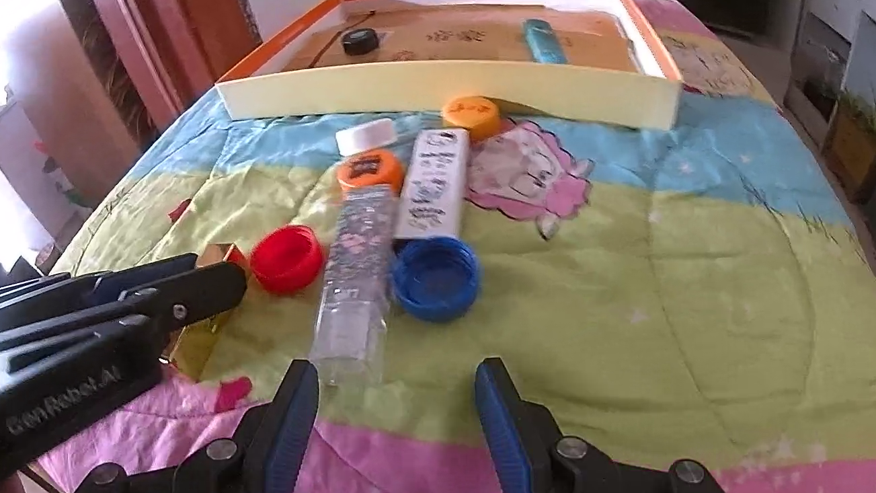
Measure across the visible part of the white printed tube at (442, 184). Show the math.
True size ≈ 2.8 cm
Edges: (404, 180), (466, 188)
Size in pixels = √((466 - 404)² + (188 - 180)²) = 63 px
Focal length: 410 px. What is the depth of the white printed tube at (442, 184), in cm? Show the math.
Distance from the camera = focal length × true size / size in pixels = 410 × 2.8 / 63 = 18.2 cm
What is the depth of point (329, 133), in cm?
23.7
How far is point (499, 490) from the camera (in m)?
0.10
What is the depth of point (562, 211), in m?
0.17
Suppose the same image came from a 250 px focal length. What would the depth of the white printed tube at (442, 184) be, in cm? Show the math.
Distance from the camera = focal length × true size / size in pixels = 250 × 2.8 / 63 = 11.1 cm
